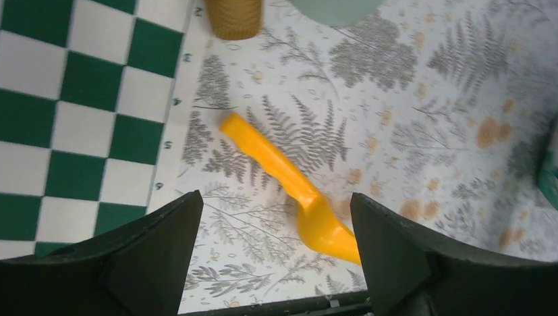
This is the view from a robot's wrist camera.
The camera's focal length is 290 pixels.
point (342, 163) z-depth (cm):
32.7
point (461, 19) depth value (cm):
35.3
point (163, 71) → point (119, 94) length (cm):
3.8
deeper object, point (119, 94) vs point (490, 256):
point (119, 94)
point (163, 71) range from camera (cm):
23.4
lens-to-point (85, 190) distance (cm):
22.9
